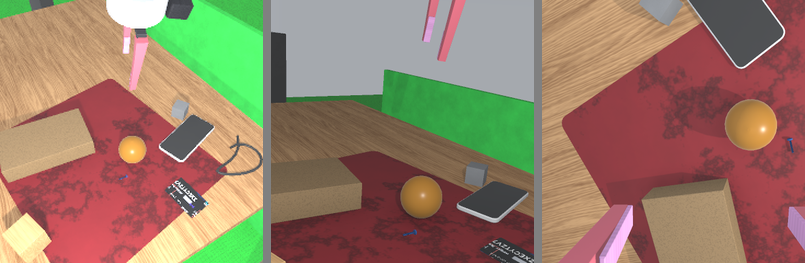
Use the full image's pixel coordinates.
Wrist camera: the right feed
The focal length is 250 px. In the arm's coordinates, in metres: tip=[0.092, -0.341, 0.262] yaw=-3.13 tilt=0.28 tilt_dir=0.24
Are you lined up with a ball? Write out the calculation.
Ball: pixel (750, 124)
Where the gripper would land: (742, 131)
Gap right in the picture: about 0.008 m
Gap up in the picture: about 0.009 m
Picture right, in the arm's axes = (cos(yaw), sin(yaw)) = (cos(-3.13), sin(-3.13)) = (-1.000, -0.012)
Picture up, in the arm's axes = (-sin(yaw), cos(yaw)) = (0.012, -1.000)
Move = gap right * picture right + gap up * picture up = 0.008 * (-1.000, -0.012) + 0.009 * (0.012, -1.000) = (-0.008, -0.009) m
Target = tip + move = (0.092, -0.341) + (-0.008, -0.009) = (0.084, -0.350) m
Distance to move = sqrt((-0.008)^2 + (-0.009)^2) = 0.012 m
Lined up (within 0.02 m)? 0.012 < 0.02, so yes
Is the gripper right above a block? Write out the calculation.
Block: pixel (662, 9)
Where the gripper would land: (742, 131)
Gap right in the picture: about -0.114 m
Gap up in the picture: about 0.147 m
Picture right, in the arm's axes = (cos(yaw), sin(yaw)) = (cos(-3.13), sin(-3.13)) = (-1.000, -0.012)
Picture up, in the arm's axes = (-sin(yaw), cos(yaw)) = (0.012, -1.000)
Move = gap right * picture right + gap up * picture up = -0.114 * (-1.000, -0.012) + 0.147 * (0.012, -1.000) = (0.116, -0.146) m
Target = tip + move = (0.092, -0.341) + (0.116, -0.146) = (0.208, -0.487) m
Distance to move = sqrt(0.116^2 + (-0.146)^2) = 0.186 m
Lined up (within 0.02 m)? 0.186 >= 0.02, so no
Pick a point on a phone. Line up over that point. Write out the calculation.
Phone: pixel (740, 27)
Where the gripper would land: (742, 131)
Gap right in the picture: about -0.016 m
Gap up in the picture: about 0.127 m
Picture right, in the arm's axes = (cos(yaw), sin(yaw)) = (cos(-3.13), sin(-3.13)) = (-1.000, -0.012)
Picture up, in the arm's axes = (-sin(yaw), cos(yaw)) = (0.012, -1.000)
Move = gap right * picture right + gap up * picture up = -0.016 * (-1.000, -0.012) + 0.127 * (0.012, -1.000) = (0.018, -0.127) m
Target = tip + move = (0.092, -0.341) + (0.018, -0.127) = (0.110, -0.468) m
Distance to move = sqrt(0.018^2 + (-0.127)^2) = 0.128 m
Lined up before moving (within 0.02 m)? 0.128 >= 0.02, so no
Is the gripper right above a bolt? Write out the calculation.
Bolt: pixel (790, 144)
Where the gripper would land: (742, 131)
Gap right in the picture: about 0.063 m
Gap up in the picture: about -0.026 m
Picture right, in the arm's axes = (cos(yaw), sin(yaw)) = (cos(-3.13), sin(-3.13)) = (-1.000, -0.012)
Picture up, in the arm's axes = (-sin(yaw), cos(yaw)) = (0.012, -1.000)
Move = gap right * picture right + gap up * picture up = 0.063 * (-1.000, -0.012) + (-0.026) * (0.012, -1.000) = (-0.063, 0.025) m
Target = tip + move = (0.092, -0.341) + (-0.063, 0.025) = (0.029, -0.316) m
Distance to move = sqrt((-0.063)^2 + 0.025^2) = 0.068 m
Lined up (within 0.02 m)? 0.068 >= 0.02, so no
